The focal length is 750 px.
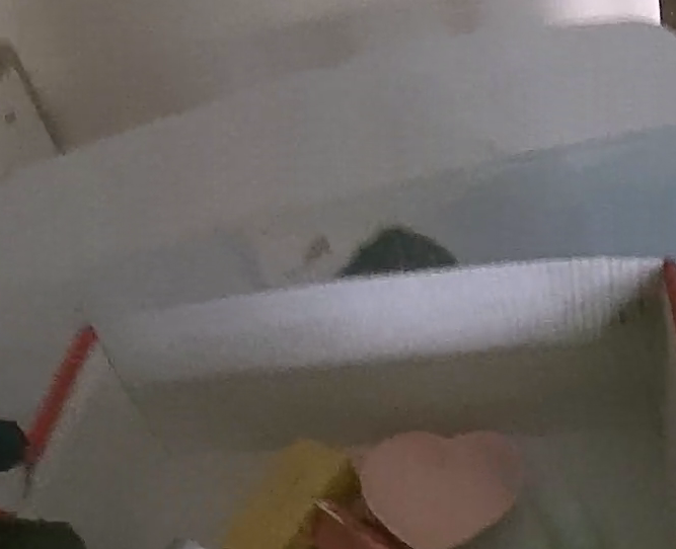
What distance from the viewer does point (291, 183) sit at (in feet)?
2.123

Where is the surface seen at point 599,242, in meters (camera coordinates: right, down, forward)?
(0.172, -0.025, 0.482)

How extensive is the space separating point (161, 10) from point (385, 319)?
124.6 cm

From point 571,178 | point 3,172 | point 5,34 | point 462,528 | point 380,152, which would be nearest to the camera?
point 462,528

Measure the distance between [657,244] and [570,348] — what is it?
0.191 meters

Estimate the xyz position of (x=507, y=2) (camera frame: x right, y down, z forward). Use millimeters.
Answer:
(329, -557, 1428)

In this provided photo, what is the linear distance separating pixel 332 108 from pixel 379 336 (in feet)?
1.492

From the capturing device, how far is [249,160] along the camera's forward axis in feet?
2.318

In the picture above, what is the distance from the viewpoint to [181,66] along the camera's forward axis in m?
1.460

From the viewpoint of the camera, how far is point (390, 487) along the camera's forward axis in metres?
0.342

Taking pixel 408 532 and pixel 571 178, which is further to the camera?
pixel 571 178

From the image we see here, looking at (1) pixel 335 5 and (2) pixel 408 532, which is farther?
(1) pixel 335 5

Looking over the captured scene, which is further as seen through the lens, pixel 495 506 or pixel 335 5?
pixel 335 5

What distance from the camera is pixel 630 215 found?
0.499m

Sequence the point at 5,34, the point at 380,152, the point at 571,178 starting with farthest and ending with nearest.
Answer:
the point at 5,34 > the point at 380,152 > the point at 571,178

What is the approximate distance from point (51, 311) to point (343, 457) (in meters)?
0.356

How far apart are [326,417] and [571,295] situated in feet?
0.462

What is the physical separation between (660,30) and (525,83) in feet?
0.625

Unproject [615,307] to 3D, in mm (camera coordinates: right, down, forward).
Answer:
(116, 11, 302)

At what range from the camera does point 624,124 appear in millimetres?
596

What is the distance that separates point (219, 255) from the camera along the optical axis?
1.931ft

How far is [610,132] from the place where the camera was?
590 mm

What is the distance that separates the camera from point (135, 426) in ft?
1.283
